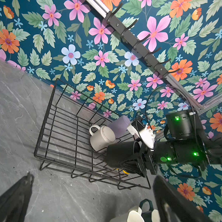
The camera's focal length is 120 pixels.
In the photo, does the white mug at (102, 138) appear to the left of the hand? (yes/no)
no
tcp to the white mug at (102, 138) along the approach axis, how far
Approximately 33.8cm.
